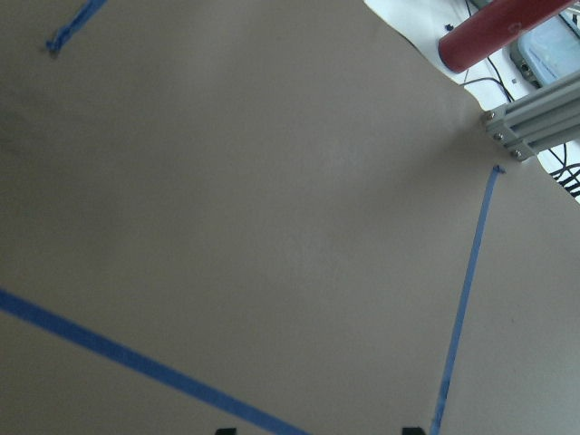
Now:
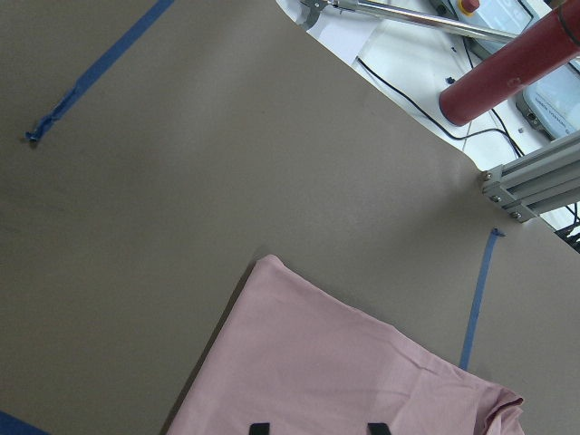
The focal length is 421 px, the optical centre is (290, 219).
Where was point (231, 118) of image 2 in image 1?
[248, 42]
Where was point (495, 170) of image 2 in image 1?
[499, 109]
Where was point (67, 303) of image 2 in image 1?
[97, 214]
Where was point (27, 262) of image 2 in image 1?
[55, 172]
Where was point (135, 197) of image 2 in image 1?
[158, 114]
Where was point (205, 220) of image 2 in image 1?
[226, 142]
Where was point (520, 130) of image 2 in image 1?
[513, 81]
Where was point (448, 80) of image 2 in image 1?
[447, 27]
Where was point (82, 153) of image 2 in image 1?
[102, 67]
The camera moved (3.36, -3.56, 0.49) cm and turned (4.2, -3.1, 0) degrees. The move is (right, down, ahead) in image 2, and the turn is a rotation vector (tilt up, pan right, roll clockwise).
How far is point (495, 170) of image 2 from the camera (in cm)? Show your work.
Same point in image 1: (499, 109)
Lens distortion: small
Corrected for the turn = (499, 109) rotated by (-4.2, 3.1, 0) degrees = (524, 139)
Parallax in y = 139 - 170 = -31 px
Pixels from centre = 139 - 219 = -80 px
Depth = (focal length * move down - pixels from centre * move ahead) / parallax = (421 * (-3.56) - (-80) * 0.49) / (-31) = (-1498.76 - (-39.2)) / (-31) = -1459.56 / (-31) = 47.1 cm
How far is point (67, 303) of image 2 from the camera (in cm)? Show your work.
Same point in image 1: (97, 214)
Lens distortion: small
Corrected for the turn = (97, 214) rotated by (-4.2, 3.1, 0) degrees = (124, 245)
Parallax in y = 245 - 303 = -58 px
Pixels from centre = 245 - 219 = 26 px
Depth = (focal length * move down - pixels from centre * move ahead) / parallax = (421 * (-3.56) - 26 * 0.49) / (-58) = (-1498.76 - 12.74) / (-58) = -1511.5 / (-58) = 26.1 cm
